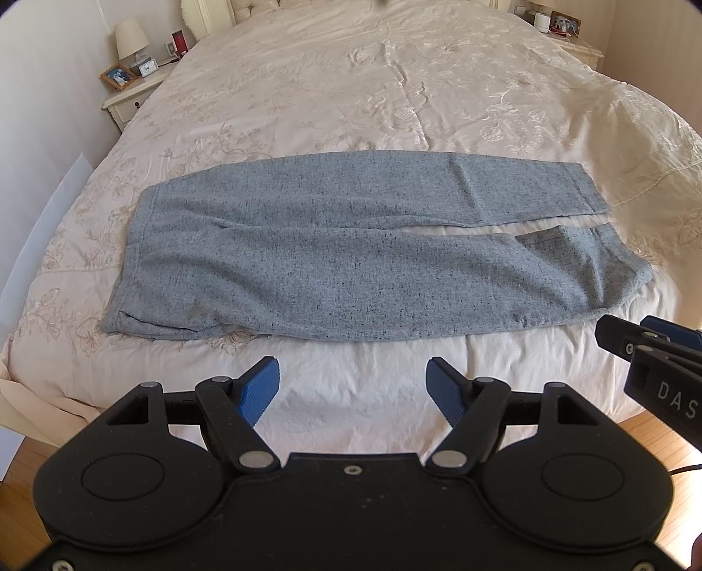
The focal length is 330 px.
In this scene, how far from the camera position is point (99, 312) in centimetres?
36.1

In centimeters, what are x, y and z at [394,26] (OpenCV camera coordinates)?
(14.5, -93.9, 88.5)

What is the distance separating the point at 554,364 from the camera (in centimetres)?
28.7

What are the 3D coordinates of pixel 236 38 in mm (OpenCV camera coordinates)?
(-489, -1044, 1000)

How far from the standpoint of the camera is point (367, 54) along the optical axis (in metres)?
0.730

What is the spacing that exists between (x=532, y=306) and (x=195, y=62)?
133.3 cm

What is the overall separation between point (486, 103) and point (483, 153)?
197 millimetres

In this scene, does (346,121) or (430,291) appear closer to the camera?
(430,291)

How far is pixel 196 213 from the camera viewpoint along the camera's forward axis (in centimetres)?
41.3

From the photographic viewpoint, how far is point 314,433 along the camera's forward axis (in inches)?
11.04

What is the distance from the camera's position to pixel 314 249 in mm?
377

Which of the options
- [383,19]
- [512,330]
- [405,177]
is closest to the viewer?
[512,330]

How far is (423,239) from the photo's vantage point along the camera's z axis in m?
0.375

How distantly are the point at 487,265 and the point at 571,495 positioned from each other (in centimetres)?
33.1

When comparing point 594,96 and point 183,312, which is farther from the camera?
point 594,96

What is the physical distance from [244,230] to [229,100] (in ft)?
1.583

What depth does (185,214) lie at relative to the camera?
1.348ft

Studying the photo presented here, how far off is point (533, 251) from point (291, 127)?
17.82 inches

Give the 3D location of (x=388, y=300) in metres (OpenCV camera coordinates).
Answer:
(0.035, 0.011, 0.337)

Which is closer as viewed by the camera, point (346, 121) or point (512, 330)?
point (512, 330)

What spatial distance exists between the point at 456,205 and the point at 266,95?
1.723 feet

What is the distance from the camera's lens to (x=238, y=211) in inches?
15.83

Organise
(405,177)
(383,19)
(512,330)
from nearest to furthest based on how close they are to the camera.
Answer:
(512,330) → (405,177) → (383,19)
